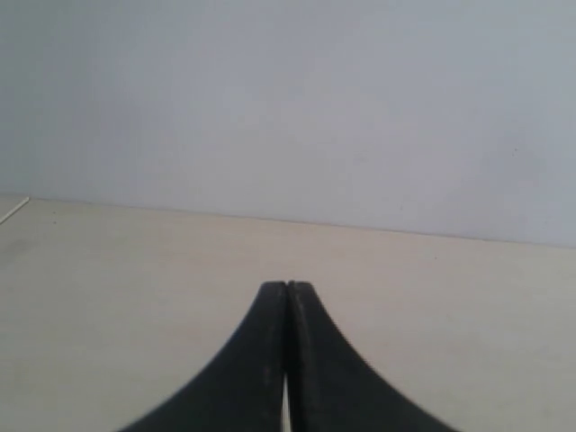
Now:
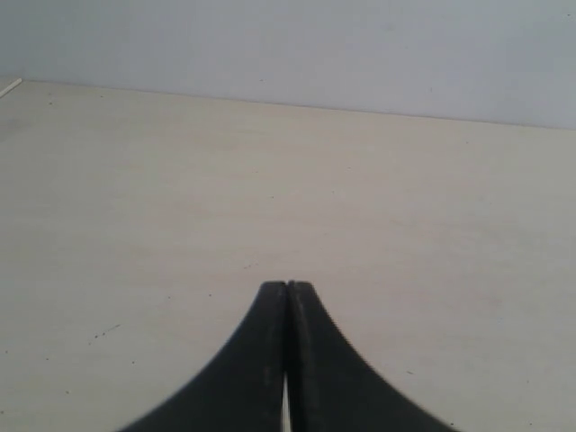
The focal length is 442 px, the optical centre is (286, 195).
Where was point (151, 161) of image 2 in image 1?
[146, 282]
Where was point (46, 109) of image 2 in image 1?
[51, 229]
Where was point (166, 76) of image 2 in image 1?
[163, 196]
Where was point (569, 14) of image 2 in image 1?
[515, 149]
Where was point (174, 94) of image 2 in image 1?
[169, 212]
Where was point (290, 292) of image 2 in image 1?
on the gripper
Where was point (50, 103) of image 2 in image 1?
[55, 223]
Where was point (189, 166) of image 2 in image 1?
[181, 287]
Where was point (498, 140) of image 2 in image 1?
[463, 256]
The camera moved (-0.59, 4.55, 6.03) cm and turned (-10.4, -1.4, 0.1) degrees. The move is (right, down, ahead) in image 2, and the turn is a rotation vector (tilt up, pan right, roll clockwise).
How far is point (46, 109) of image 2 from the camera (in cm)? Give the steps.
In image 1: (51, 229)
Lens distortion: small
Without the rotation = (51, 229) rotated by (10.4, 1.4, -0.1) degrees = (64, 149)
Parallax in y = 149 - 109 = 40 px
Pixels from centre = 149 - 195 = -46 px
Depth = (focal length × move down - pixels from centre × move ahead) / parallax = (442 × 4.55 - (-46) × 6.03) / 40 = (2011.1 - (-277.38)) / 40 = 2288.48 / 40 = 57.2 cm
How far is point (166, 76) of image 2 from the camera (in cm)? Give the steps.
In image 1: (163, 196)
Lens distortion: small
Without the rotation = (163, 196) rotated by (10.4, 1.4, -0.1) degrees = (173, 115)
Parallax in y = 115 - 76 = 39 px
Pixels from centre = 115 - 195 = -80 px
Depth = (focal length × move down - pixels from centre × move ahead) / parallax = (442 × 4.55 - (-80) × 6.03) / 39 = (2011.1 - (-482.4)) / 39 = 2493.5 / 39 = 63.9 cm
